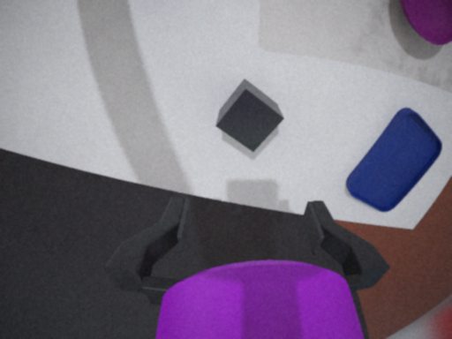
[request] From the tips of the fingers, how far forward along the approach axis is the bowl located at (x=430, y=18)? I need it in inches.
[reply] 4.3 inches.
[request] Looking at the image, how far left or right of the fingertips is the bowl located at (x=430, y=18)? I need it in inches.
[reply] Right 7.9 inches.
[request] Along the tool's pointing axis, how far past the tip is the tray located at (x=395, y=161)? I need it in inches.
[reply] 4.4 inches.
[request] Is the cube located at (x=249, y=116) on the gripper's line, within 2 inches?
[reply] Yes.
[request] What's the fingertip-to-target distance if the target is the spot at pixel (x=36, y=109)? I need it in inches.
[reply] 11.6 inches.
